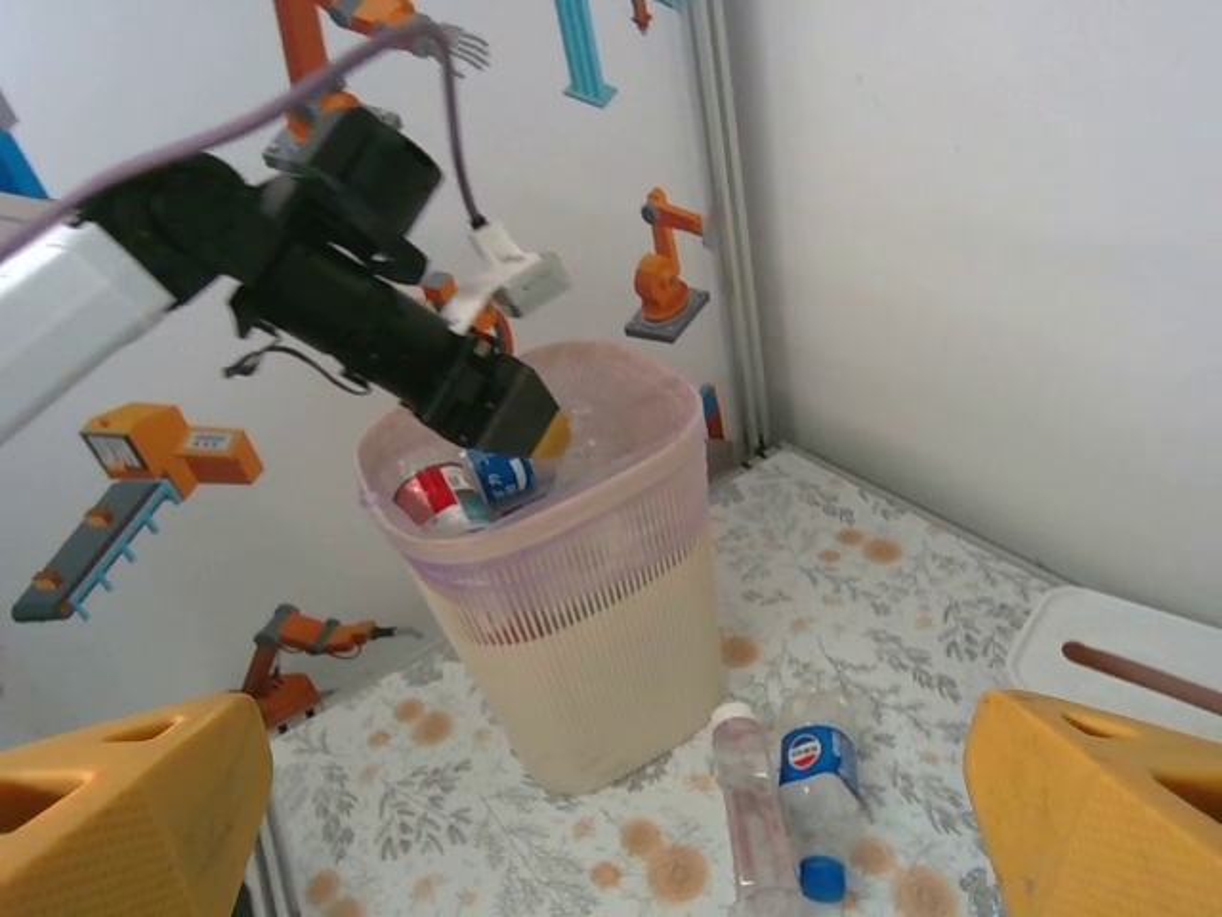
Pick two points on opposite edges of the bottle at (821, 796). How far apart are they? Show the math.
Physical size ≈ 5.5 cm
Opposite edges: (782, 800), (858, 793)
Apparent size = √((858 - 782)² + (800 - 793)²) = 76 px
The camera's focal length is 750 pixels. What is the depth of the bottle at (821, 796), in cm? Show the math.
Distance = focal length × physical size / apparent size = 750 × 5.5 / 76 = 54.3 cm
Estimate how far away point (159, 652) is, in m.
0.747
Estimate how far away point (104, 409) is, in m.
0.647
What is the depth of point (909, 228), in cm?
75.1
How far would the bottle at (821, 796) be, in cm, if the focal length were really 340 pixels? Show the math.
Distance = focal length × physical size / apparent size = 340 × 5.5 / 76 = 24.6 cm
